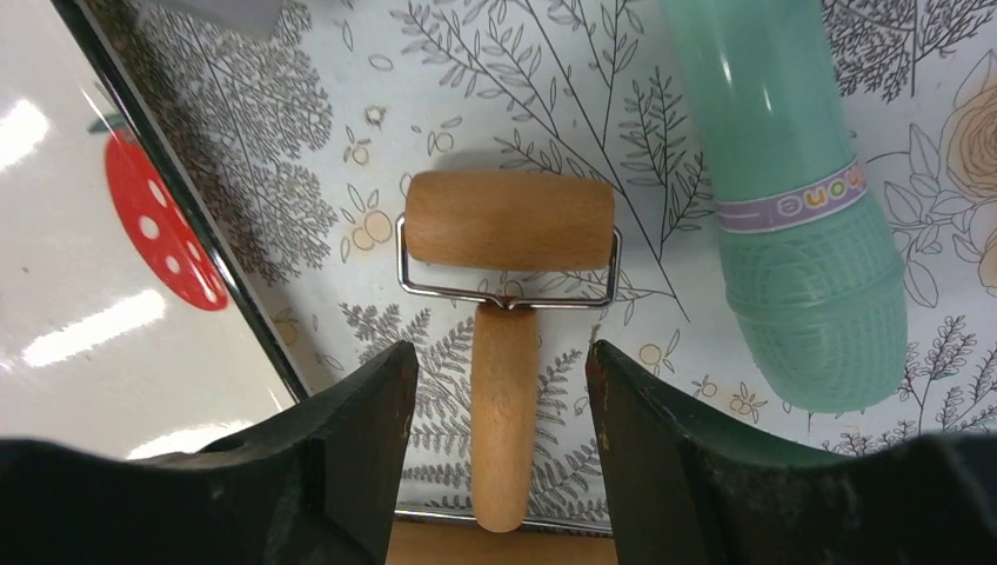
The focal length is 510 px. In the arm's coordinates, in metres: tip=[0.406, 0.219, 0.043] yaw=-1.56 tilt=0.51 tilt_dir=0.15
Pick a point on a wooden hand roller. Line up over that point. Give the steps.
Wooden hand roller: pixel (496, 220)
Spot straight below the gripper: (505, 324)
Error right in the picture: about -0.002 m
Error up in the picture: about 0.036 m
Picture right, in the arm's axes = (cos(yaw), sin(yaw)) = (cos(-1.56), sin(-1.56)) = (0.011, -1.000)
Picture up, in the arm's axes = (-sin(yaw), cos(yaw)) = (1.000, 0.011)
Move = error right * picture right + error up * picture up = -0.002 * (0.011, -1.000) + 0.036 * (1.000, 0.011) = (0.036, 0.002) m
Goal = tip + move = (0.406, 0.219) + (0.036, 0.002) = (0.442, 0.221) m
Distance to move = sqrt(0.036^2 + 0.002^2) = 0.036 m
Already lined up (within 0.02 m)? 0.036 >= 0.02, so no
